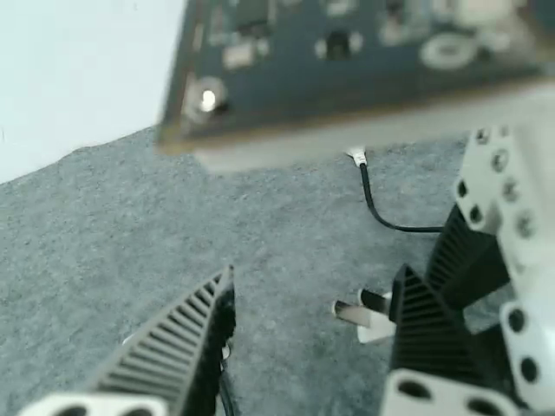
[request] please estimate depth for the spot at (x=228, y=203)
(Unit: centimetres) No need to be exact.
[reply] It's roughly 37 centimetres from the lens.
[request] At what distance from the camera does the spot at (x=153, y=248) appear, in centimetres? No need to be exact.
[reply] Depth: 35 centimetres.
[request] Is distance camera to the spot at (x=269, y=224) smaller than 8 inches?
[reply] No
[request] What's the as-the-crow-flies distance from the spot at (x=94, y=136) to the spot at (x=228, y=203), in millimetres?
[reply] Straight line: 216 millimetres.
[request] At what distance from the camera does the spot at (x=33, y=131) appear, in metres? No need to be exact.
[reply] It's 0.44 metres away.
